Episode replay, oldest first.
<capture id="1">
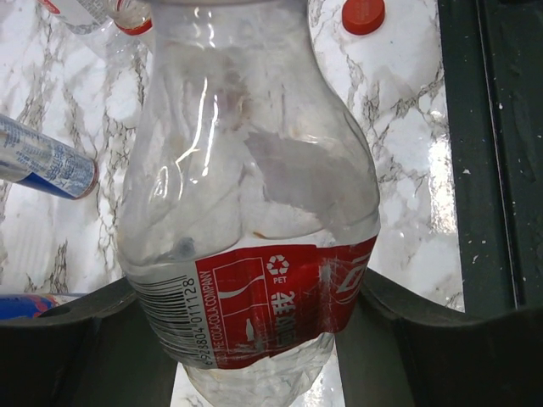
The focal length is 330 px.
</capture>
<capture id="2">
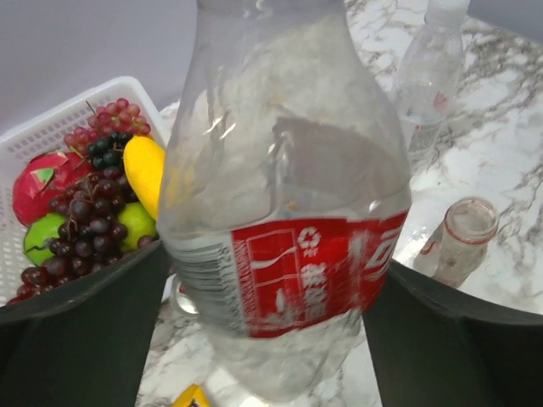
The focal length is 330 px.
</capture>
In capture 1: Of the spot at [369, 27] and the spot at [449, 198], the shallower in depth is the spot at [449, 198].
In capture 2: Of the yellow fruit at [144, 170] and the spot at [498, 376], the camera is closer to the spot at [498, 376].
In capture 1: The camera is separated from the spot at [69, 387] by 6.3 centimetres.
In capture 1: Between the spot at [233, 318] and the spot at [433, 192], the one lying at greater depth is the spot at [433, 192].
